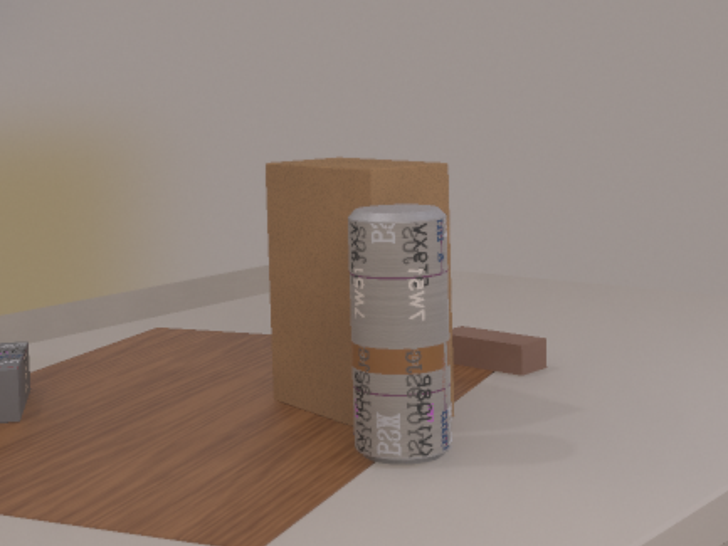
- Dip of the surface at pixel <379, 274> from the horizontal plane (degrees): 90
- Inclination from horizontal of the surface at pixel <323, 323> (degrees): 90
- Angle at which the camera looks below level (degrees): 9
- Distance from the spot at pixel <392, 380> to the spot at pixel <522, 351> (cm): 21.7
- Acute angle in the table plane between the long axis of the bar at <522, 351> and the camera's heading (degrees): 47
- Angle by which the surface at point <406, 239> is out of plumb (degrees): 0
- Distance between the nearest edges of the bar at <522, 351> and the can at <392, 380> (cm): 16.2
